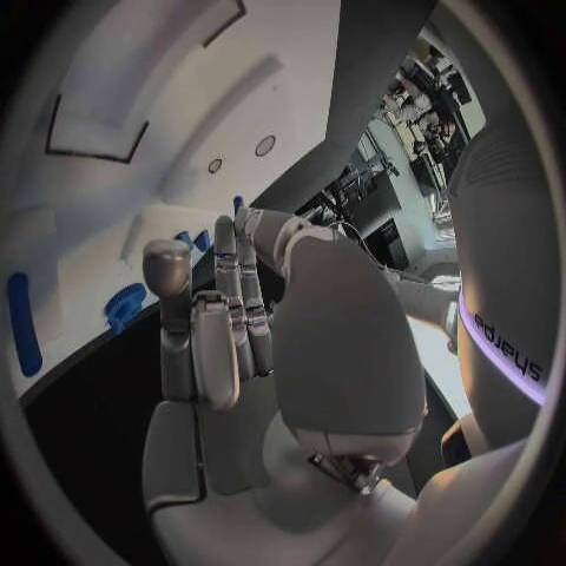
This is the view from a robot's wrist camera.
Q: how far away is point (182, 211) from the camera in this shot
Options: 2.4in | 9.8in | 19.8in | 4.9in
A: 4.9in
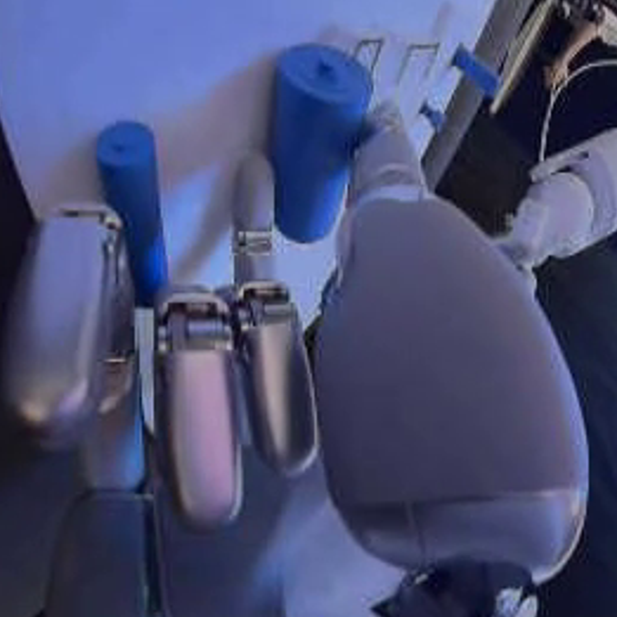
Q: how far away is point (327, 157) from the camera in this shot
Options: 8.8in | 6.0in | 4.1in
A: 4.1in
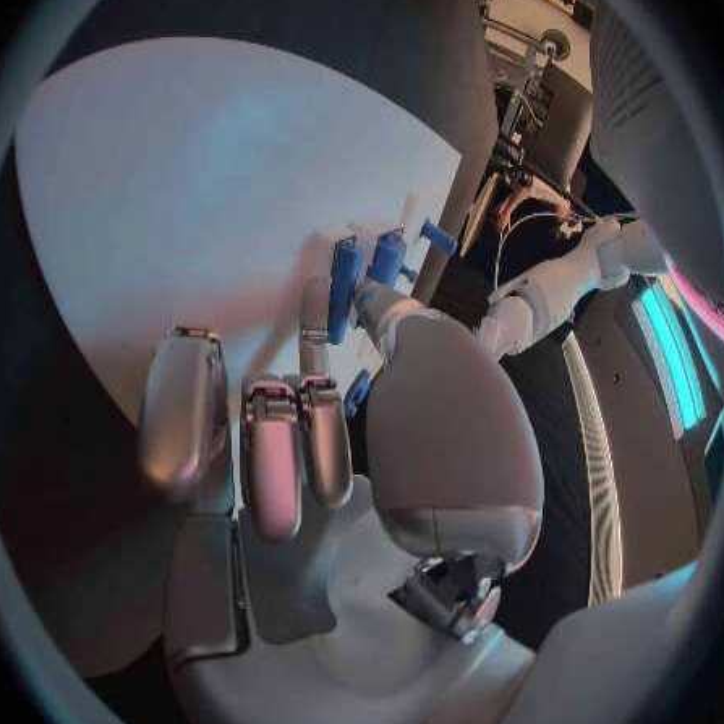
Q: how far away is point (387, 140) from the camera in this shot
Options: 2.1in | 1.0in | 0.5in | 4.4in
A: 4.4in
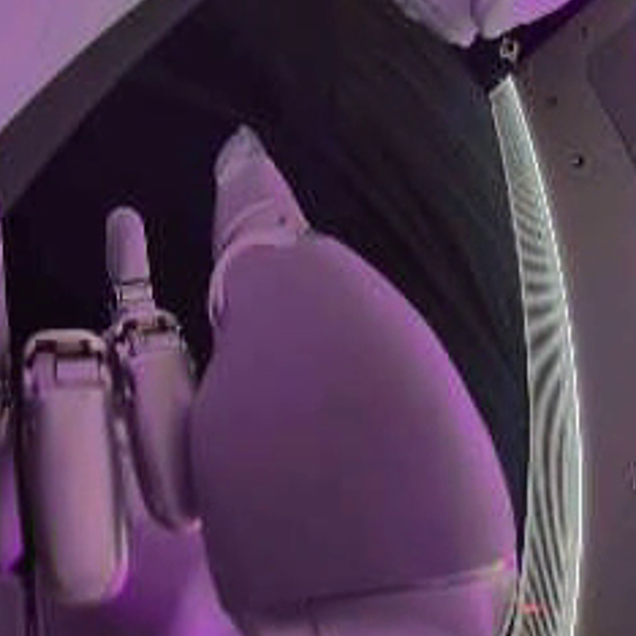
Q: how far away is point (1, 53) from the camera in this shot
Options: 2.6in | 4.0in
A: 4.0in
